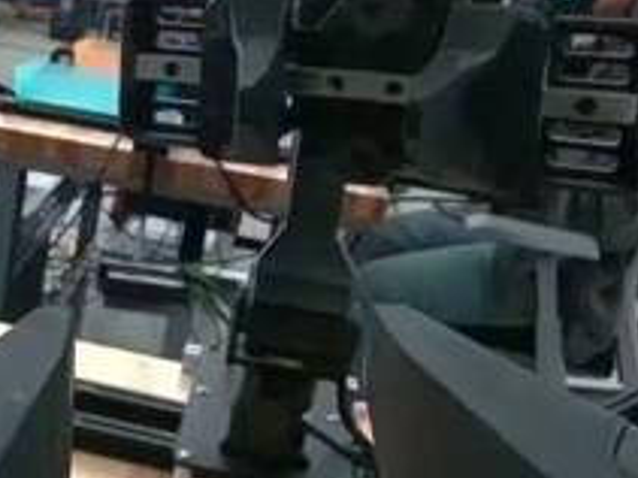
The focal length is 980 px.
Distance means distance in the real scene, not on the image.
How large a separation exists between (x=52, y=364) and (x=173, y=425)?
0.687 m

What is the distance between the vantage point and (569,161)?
0.351m

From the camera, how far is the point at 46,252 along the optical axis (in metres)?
2.366

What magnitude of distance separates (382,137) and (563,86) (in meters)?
0.063

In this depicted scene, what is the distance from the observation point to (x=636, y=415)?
708mm

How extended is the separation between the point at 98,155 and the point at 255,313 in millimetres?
1157

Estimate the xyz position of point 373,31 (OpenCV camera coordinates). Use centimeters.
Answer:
(1.8, -7.4, 35.3)

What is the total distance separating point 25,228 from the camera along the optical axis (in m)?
2.096

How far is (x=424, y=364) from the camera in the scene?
0.303 feet

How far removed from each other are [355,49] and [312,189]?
1.071ft

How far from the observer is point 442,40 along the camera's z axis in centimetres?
32.6

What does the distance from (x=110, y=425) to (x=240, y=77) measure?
1.592ft

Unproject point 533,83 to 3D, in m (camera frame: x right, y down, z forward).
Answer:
(0.066, -0.050, 0.326)

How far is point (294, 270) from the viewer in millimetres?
673

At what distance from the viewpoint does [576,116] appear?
34.3 centimetres

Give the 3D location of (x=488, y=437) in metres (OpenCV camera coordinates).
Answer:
(0.013, 0.015, 0.081)

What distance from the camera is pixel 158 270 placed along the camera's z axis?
107.87 inches
